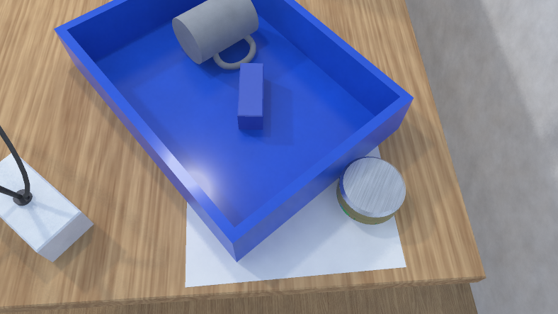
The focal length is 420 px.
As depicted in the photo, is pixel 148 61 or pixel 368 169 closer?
pixel 368 169

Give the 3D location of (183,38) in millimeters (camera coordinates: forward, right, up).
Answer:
(632, -143, 176)

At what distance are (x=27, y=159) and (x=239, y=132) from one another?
0.285 m

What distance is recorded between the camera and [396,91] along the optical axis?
555mm

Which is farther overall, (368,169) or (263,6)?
(263,6)

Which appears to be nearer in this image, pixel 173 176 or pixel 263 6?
pixel 173 176

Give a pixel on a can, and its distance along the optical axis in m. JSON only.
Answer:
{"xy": [370, 190], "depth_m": 0.529}

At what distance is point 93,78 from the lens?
566 mm

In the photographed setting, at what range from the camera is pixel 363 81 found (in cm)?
59.4

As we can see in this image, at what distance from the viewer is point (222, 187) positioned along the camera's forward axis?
56.1cm

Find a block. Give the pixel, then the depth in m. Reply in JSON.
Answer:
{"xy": [251, 96], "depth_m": 0.589}

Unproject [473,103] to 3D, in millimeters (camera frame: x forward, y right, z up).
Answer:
(1206, 561, 155)

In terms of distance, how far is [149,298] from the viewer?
1.629 feet

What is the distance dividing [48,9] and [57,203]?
0.387m

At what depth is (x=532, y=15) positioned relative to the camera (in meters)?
0.930

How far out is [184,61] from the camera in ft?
2.172

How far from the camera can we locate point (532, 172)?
3.137 feet

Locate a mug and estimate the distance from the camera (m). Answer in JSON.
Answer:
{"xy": [217, 27], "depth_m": 0.608}

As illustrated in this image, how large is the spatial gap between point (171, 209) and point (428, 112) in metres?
0.397

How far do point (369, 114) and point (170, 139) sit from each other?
29.0 centimetres
